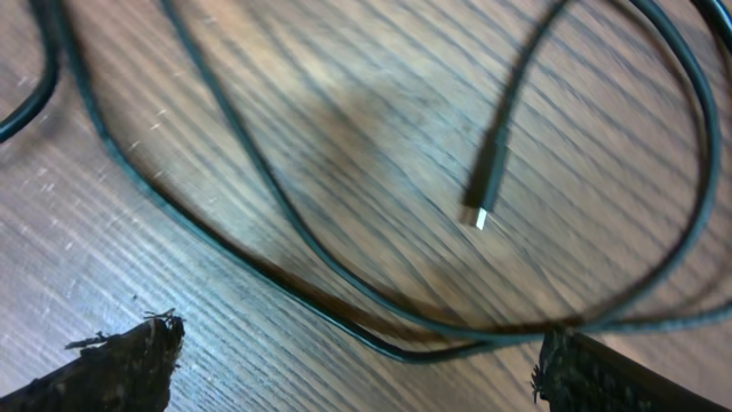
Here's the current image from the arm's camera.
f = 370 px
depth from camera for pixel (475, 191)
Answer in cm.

13.7 cm

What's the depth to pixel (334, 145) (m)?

0.133 m

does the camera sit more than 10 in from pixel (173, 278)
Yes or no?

No

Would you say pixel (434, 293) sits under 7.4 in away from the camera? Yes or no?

Yes

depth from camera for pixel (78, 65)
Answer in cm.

12.5 cm

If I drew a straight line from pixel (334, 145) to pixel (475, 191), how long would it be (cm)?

5.4 cm

